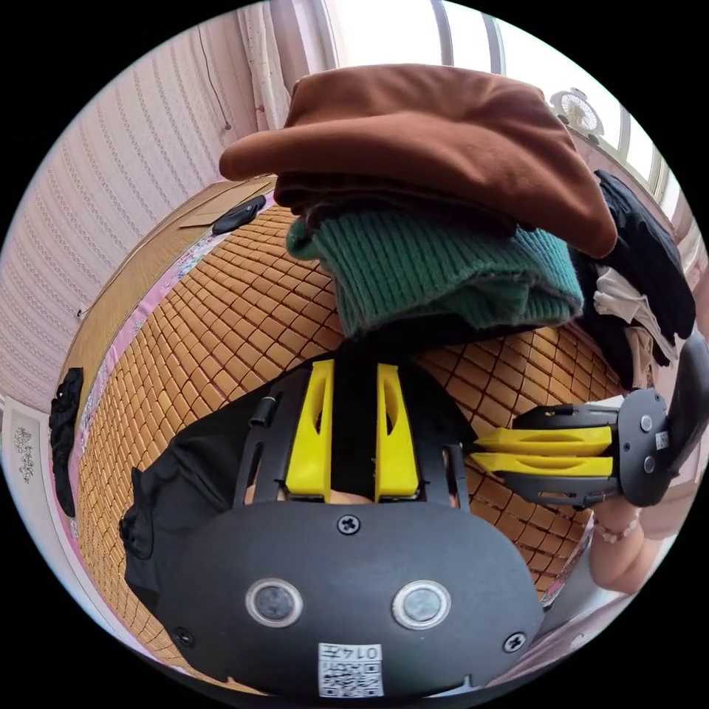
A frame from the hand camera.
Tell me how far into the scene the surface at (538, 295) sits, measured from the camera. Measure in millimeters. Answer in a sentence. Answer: Measured from the camera, the surface at (538, 295) is 114mm away.
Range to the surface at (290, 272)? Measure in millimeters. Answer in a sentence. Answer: The image puts the surface at (290, 272) at a depth of 331mm.
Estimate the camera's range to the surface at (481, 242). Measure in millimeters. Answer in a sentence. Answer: The camera is separated from the surface at (481, 242) by 110mm.
